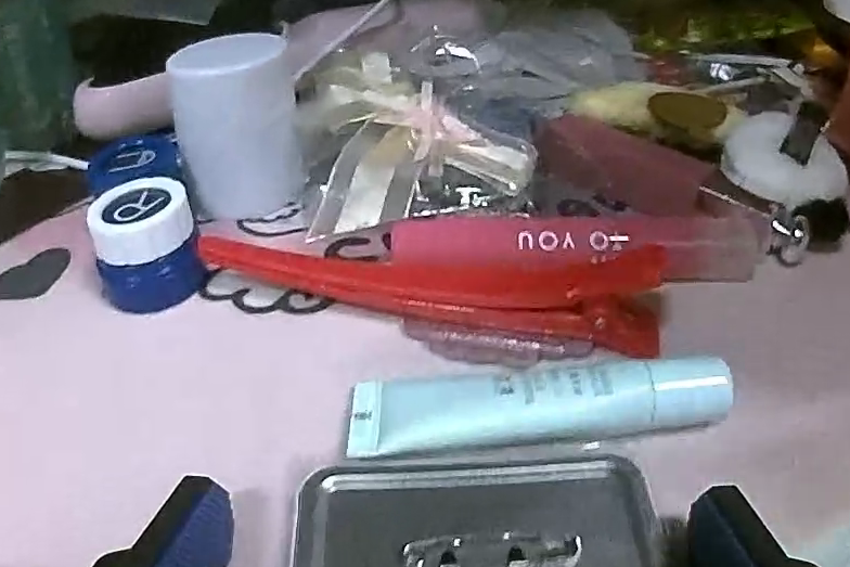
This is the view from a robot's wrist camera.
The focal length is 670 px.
Relative to the white cylinder at column 233, row 124, is the camera's pointing error a leftward one? -> no
Measuring horizontal pixel position from the image's left edge, is the blue-and-white jar farther from that edge than the pink tube at column 562, row 243? -> no
Does moving the blue-and-white jar a short way to the left in the image take it farther from the mint tube at column 540, row 406? -> yes
In Hebrew reading order, which of the pink tube at column 562, row 243 or the white cylinder at column 233, row 124 would be read last? -> the white cylinder
